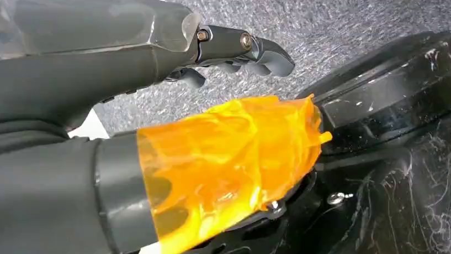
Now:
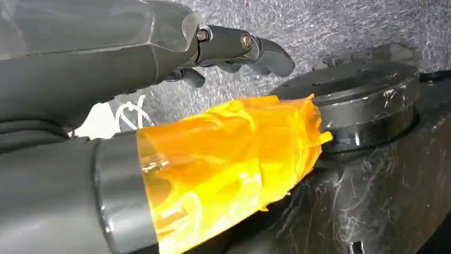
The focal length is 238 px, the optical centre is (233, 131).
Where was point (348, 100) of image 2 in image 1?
[384, 74]
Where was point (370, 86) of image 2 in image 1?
[405, 54]
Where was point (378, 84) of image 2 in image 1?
[413, 50]
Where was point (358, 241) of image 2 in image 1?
out of view
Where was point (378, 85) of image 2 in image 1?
[413, 50]
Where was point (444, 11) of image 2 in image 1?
[437, 7]
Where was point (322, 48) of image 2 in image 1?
[326, 72]
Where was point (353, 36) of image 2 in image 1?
[353, 53]
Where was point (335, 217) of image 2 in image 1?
[420, 217]
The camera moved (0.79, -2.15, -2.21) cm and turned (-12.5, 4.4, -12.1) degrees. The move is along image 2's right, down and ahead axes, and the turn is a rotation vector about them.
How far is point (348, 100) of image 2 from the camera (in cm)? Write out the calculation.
Match in image 1: (384, 74)
Lens distortion: small
With the camera's turn undone = (384, 74) rotated by (12.5, -4.4, 12.1) degrees = (382, 53)
Shift in y = 53 - 100 = -47 px
Pixels from centre = 53 - 131 = -78 px
Depth = (focal length · move down - pixels from centre · move ahead) / shift = (238 · (-2.15) - (-78) · (-2.21)) / (-47) = (-511.7 - 172.38) / (-47) = -684.08 / (-47) = 14.6 cm
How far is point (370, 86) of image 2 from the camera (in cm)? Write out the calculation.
Match in image 1: (405, 54)
Lens distortion: small
With the camera's turn undone = (405, 54) rotated by (12.5, -4.4, 12.1) degrees = (409, 37)
Shift in y = 37 - 86 = -49 px
Pixels from centre = 37 - 131 = -94 px
Depth = (focal length · move down - pixels from centre · move ahead) / shift = (238 · (-2.15) - (-94) · (-2.21)) / (-49) = (-511.7 - 207.74) / (-49) = -719.44 / (-49) = 14.7 cm
